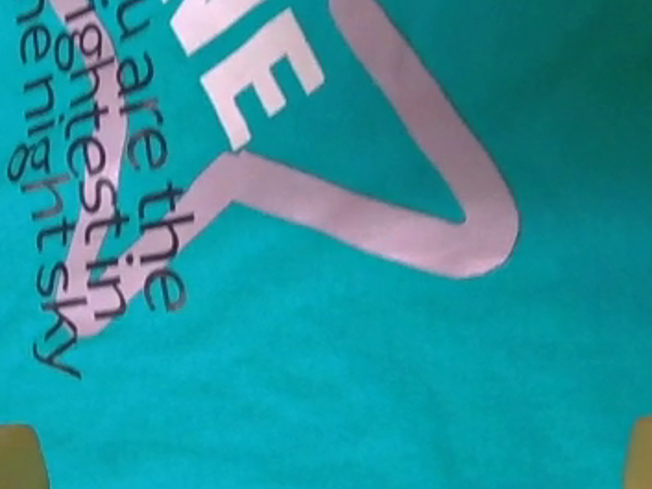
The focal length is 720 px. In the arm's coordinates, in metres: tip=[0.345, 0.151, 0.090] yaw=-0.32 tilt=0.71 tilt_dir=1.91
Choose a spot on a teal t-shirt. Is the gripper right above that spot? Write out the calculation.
Teal t-shirt: at (617, 15)
Spot straight below the gripper: (484, 374)
Error right in the image ≈ 0.031 m
Error up in the image ≈ 0.074 m
Image right, in the arm's axes = (cos(yaw), sin(yaw)) = (cos(-0.32), sin(-0.32)) = (0.949, -0.315)
Image up, in the arm's axes = (-sin(yaw), cos(yaw)) = (0.315, 0.949)
Move = error right × image right + error up × image up = 0.031 × (0.949, -0.315) + 0.074 × (0.315, 0.949) = (0.053, 0.060) m
Target = tip + move = (0.345, 0.151) + (0.053, 0.060) = (0.398, 0.211) m
Length of the move = √(0.053² + 0.060²) = 0.080 m
Lined up (within 0.02 m)? 0.080 ≥ 0.02, so no
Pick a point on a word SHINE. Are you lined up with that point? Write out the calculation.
Word SHINE: at (193, 15)
Spot straight below the gripper: (484, 374)
Error right in the image ≈ -0.074 m
Error up in the image ≈ 0.091 m
Image right, in the arm's axes = (cos(yaw), sin(yaw)) = (cos(-0.32), sin(-0.32)) = (0.949, -0.315)
Image up, in the arm's axes = (-sin(yaw), cos(yaw)) = (0.315, 0.949)
Move = error right × image right + error up × image up = -0.074 × (0.949, -0.315) + 0.091 × (0.315, 0.949) = (-0.042, 0.110) m
Target = tip + move = (0.345, 0.151) + (-0.042, 0.110) = (0.303, 0.261) m
Length of the move = √((-0.042)² + 0.110²) = 0.118 m
Lined up (within 0.02 m)? 0.118 ≥ 0.02, so no
